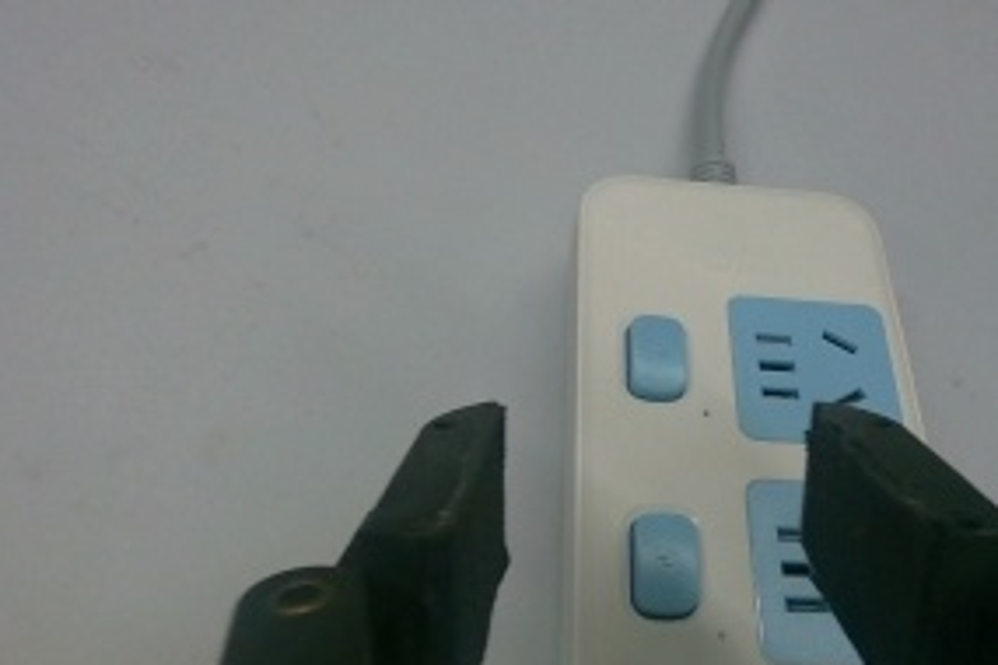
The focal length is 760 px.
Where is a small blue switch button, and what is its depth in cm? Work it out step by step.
Position in the image: (656, 334)
Endpoints: (628, 358), (688, 358)
Span in the image = 688 − 628 = 60 px
Actual span ≈ 1.2 cm
Distance = focal length × actual span ÷ span in the image = 760 × 1.2 ÷ 60 = 15.2 cm
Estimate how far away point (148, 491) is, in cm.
15.8
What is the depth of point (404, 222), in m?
0.20
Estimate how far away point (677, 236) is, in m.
0.17
